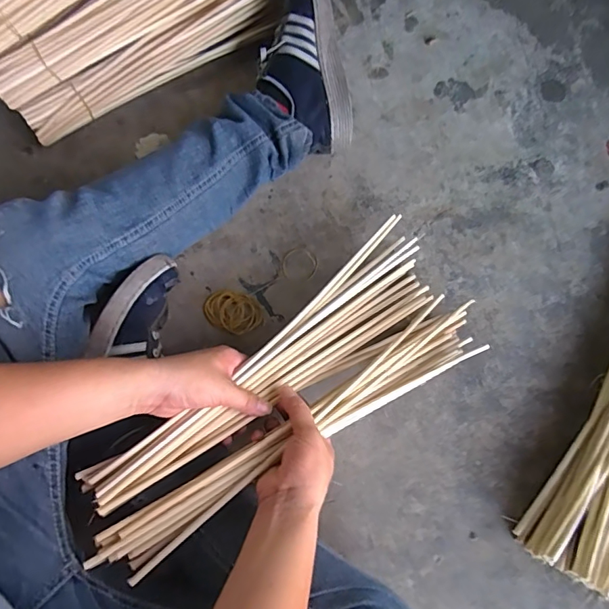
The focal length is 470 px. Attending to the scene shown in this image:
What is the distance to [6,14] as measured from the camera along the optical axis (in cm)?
58.2

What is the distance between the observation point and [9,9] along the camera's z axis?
0.580 metres

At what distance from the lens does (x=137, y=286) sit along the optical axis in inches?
20.46

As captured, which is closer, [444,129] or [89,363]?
[89,363]

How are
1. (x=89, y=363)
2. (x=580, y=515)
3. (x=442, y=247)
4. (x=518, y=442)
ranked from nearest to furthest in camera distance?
(x=89, y=363)
(x=580, y=515)
(x=518, y=442)
(x=442, y=247)

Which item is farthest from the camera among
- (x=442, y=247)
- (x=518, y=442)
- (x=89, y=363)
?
(x=442, y=247)

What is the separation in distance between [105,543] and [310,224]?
1.445ft

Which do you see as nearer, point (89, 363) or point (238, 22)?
point (89, 363)

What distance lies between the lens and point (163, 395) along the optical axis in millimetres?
442

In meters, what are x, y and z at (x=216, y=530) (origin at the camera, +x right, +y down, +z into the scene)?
(-0.090, 0.232, 0.481)

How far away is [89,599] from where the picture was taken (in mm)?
410

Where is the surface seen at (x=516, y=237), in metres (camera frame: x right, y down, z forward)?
(0.292, -0.093, 0.643)

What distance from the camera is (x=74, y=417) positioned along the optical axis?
0.406 meters

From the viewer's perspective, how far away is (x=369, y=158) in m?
0.674

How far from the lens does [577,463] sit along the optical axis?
0.521m

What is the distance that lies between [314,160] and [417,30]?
28.5 centimetres

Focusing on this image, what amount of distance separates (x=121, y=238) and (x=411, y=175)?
403mm

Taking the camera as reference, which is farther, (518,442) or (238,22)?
(238,22)

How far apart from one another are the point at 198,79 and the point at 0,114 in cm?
29.5

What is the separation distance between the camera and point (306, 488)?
1.415ft

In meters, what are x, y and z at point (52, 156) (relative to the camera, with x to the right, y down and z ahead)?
(-0.369, -0.216, 0.682)

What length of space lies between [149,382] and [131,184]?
23.7cm

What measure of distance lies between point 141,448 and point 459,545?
376 millimetres
